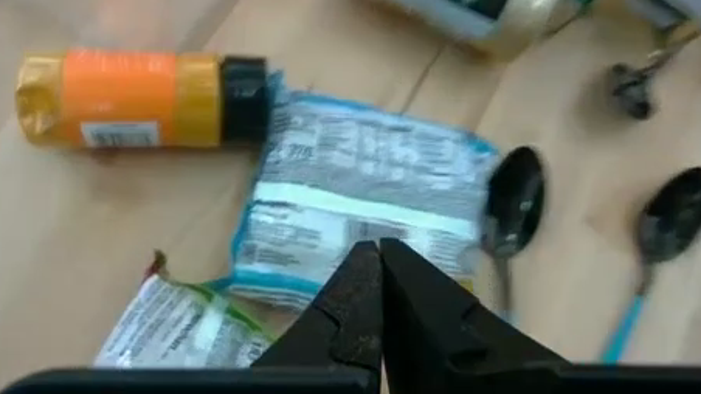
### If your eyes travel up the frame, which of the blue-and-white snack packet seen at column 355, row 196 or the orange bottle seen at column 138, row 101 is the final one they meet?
the orange bottle

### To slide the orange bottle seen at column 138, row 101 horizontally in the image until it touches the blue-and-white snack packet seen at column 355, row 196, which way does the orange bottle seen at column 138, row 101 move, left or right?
right

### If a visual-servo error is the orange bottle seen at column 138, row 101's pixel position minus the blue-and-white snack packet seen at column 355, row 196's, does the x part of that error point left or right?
left

